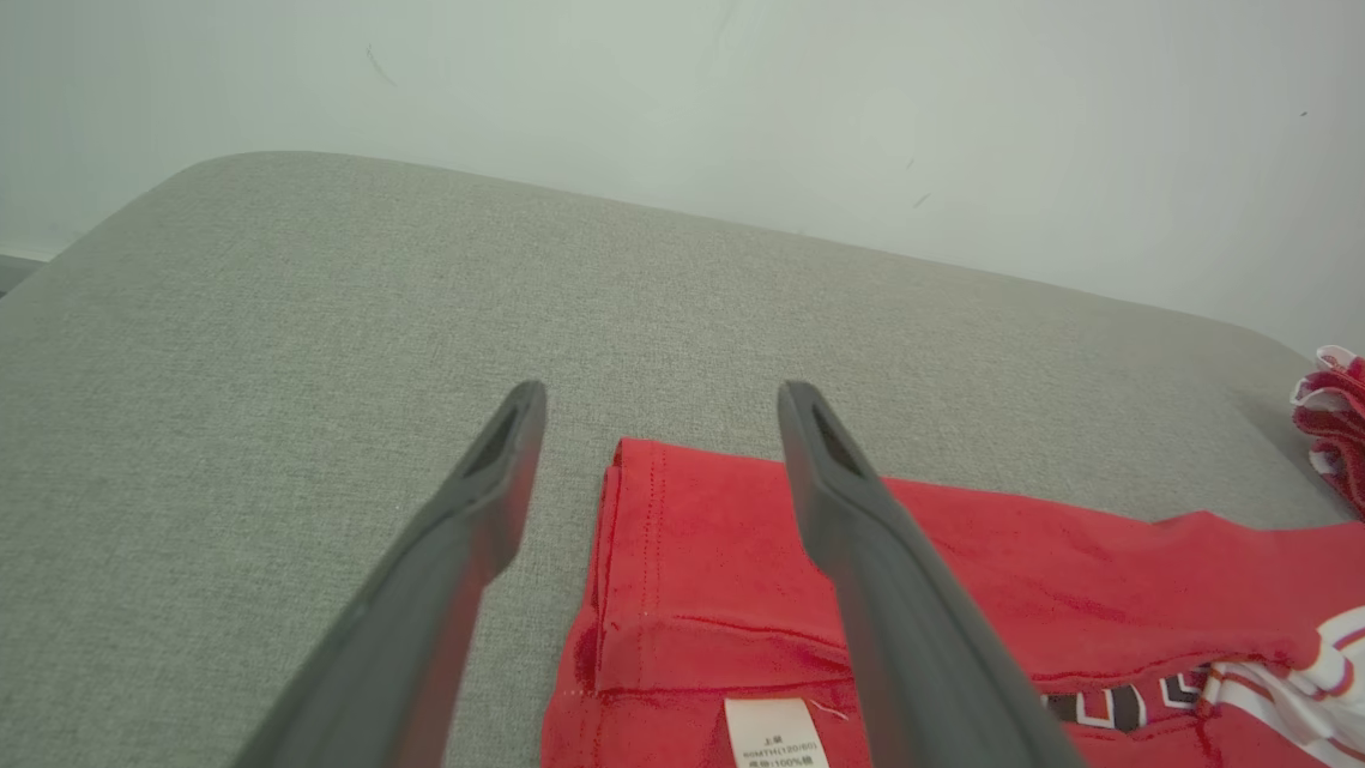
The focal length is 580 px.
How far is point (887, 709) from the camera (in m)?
0.060
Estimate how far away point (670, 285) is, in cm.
35.5
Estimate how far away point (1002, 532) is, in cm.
24.8
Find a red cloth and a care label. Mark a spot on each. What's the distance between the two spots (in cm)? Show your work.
Red cloth: pixel (1122, 602), depth ≈ 23.0 cm
Care label: pixel (777, 745), depth ≈ 16.2 cm
Difference across the image ≈ 15.8 cm
Depth difference = 23.0 - 16.2 = 6.8 cm
Straight-line distance = sqrt(difference across the image^2 + depth difference^2) = sqrt(15.8^2 + 6.8^2) = 17.2 cm
